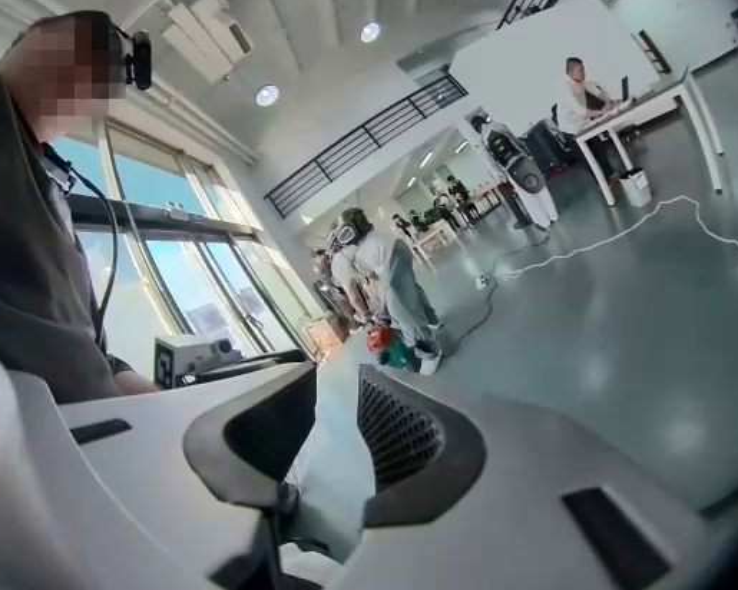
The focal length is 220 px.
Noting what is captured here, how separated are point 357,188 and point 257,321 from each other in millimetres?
3767

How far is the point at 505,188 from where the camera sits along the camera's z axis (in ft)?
8.542

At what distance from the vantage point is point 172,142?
2.172 metres

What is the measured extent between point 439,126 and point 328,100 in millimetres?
2867

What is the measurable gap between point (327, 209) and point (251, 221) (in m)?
1.822

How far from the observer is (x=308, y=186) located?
15.227 ft

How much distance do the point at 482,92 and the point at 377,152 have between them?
3.002 metres

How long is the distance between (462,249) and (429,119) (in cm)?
340.2

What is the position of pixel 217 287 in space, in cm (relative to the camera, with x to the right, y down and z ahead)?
(-177.6, -4.9, 217.4)

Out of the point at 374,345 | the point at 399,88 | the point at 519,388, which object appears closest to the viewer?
the point at 519,388

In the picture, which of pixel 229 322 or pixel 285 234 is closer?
pixel 229 322

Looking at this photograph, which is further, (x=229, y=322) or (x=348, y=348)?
(x=348, y=348)

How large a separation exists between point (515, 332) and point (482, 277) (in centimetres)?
113.7

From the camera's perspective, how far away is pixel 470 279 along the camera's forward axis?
2.544 metres

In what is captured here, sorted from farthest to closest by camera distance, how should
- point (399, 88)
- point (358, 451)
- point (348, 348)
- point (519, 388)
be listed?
point (399, 88) > point (348, 348) > point (358, 451) > point (519, 388)

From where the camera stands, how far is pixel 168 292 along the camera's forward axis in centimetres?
146.4

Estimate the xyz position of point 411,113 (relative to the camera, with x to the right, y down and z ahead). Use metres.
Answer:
(1.193, -4.395, 4.204)

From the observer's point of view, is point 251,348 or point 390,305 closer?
point 390,305

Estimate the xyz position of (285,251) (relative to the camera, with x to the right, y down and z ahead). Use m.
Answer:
(-1.667, -0.860, 4.049)

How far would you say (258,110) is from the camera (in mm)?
3820

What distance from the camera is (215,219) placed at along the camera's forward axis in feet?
8.783

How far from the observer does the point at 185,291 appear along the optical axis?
1.719 metres

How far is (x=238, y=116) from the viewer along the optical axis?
358.2 centimetres
